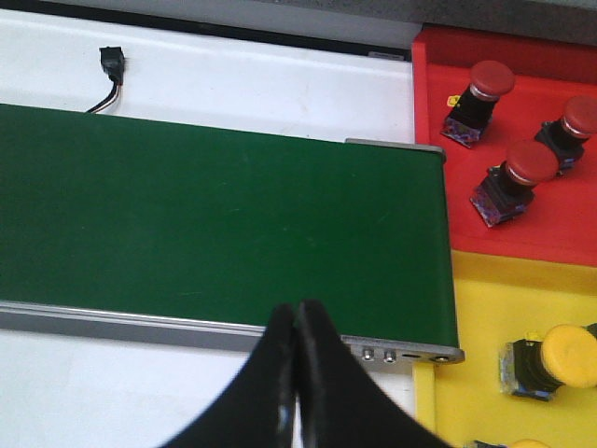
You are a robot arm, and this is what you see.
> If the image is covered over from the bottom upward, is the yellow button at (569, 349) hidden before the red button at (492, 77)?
yes
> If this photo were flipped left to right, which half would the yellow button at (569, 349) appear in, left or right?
left
